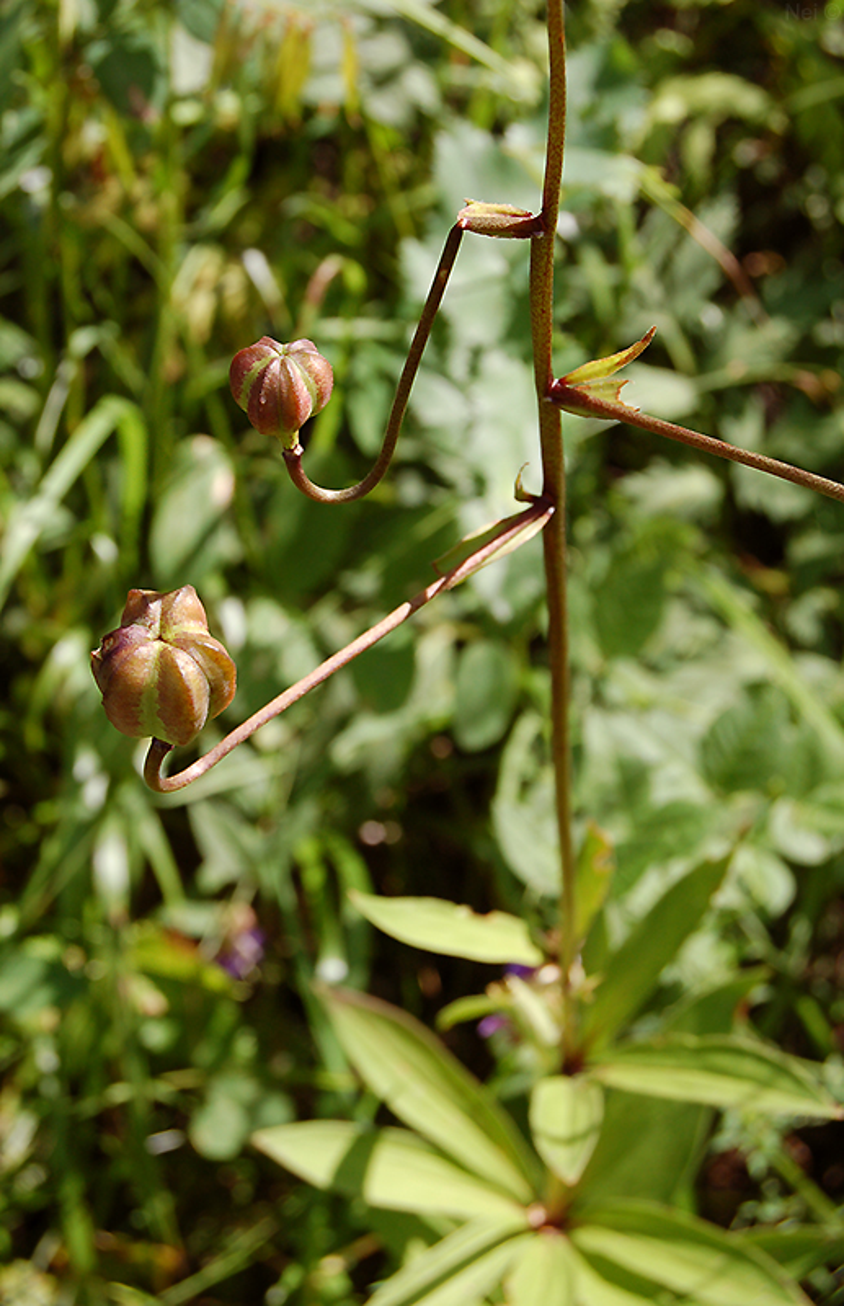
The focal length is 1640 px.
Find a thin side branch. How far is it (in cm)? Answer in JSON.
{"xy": [340, 658], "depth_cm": 23.0}
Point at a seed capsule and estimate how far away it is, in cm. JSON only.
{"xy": [164, 668], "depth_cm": 21.9}
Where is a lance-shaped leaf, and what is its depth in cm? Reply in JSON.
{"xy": [382, 1169], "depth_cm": 37.7}
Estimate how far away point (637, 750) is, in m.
0.434
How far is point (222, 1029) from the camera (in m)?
0.468
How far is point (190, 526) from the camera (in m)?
0.454
